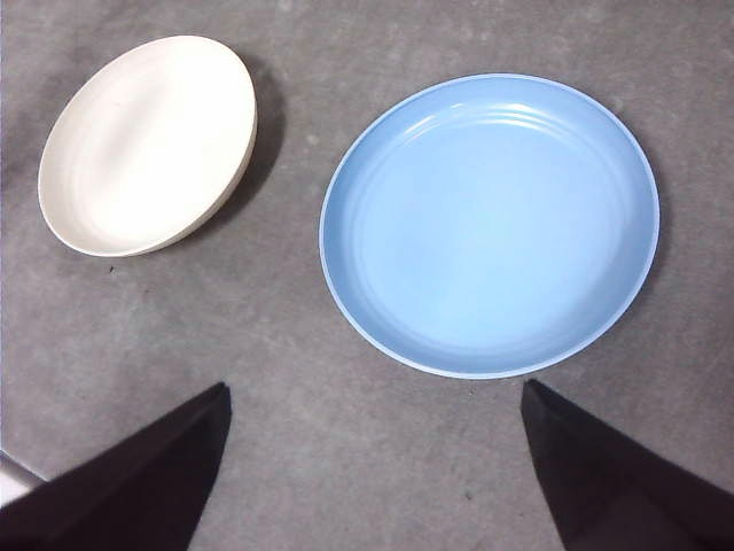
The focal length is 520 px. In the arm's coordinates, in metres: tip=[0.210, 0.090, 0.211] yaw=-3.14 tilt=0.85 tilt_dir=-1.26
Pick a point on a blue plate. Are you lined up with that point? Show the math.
Blue plate: pixel (487, 232)
Spot straight below the gripper: (488, 464)
Gap right in the image ~ 0.012 m
Gap up in the image ~ 0.137 m
Image right, in the arm's axes = (cos(yaw), sin(yaw)) = (cos(-3.14), sin(-3.14)) = (-1.000, -0.002)
Image up, in the arm's axes = (-sin(yaw), cos(yaw)) = (0.002, -1.000)
Move = gap right * image right + gap up * image up = 0.012 * (-1.000, -0.002) + 0.137 * (0.002, -1.000) = (-0.012, -0.137) m
Target = tip + move = (0.210, 0.090) + (-0.012, -0.137) = (0.198, -0.047) m
Length of the move = sqrt((-0.012)**2 + (-0.137)**2) = 0.138 m
Lined up (within 0.02 m)? 0.138 >= 0.02, so no
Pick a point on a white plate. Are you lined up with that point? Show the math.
White plate: pixel (146, 154)
Spot straight below the gripper: (488, 464)
Gap right in the image ~ -0.257 m
Gap up in the image ~ 0.243 m
Image right, in the arm's axes = (cos(yaw), sin(yaw)) = (cos(-3.14), sin(-3.14)) = (-1.000, -0.002)
Image up, in the arm's axes = (-sin(yaw), cos(yaw)) = (0.002, -1.000)
Move = gap right * image right + gap up * image up = -0.257 * (-1.000, -0.002) + 0.243 * (0.002, -1.000) = (0.257, -0.242) m
Target = tip + move = (0.210, 0.090) + (0.257, -0.242) = (0.467, -0.152) m
Length of the move = sqrt(0.257**2 + (-0.242)**2) = 0.353 m
Lined up (within 0.02 m)? 0.353 >= 0.02, so no
